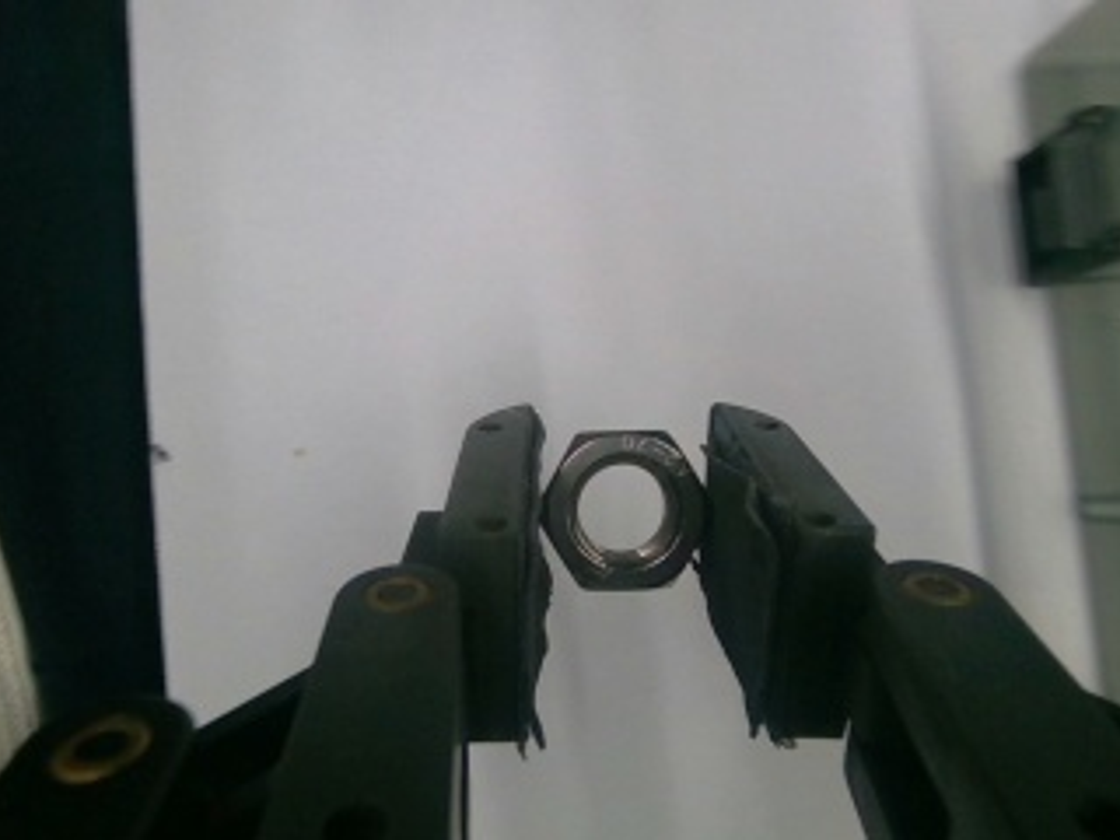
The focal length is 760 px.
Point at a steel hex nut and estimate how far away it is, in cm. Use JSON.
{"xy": [603, 568], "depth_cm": 8.8}
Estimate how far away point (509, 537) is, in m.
0.070
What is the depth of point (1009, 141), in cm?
16.1
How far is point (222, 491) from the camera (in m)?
0.142
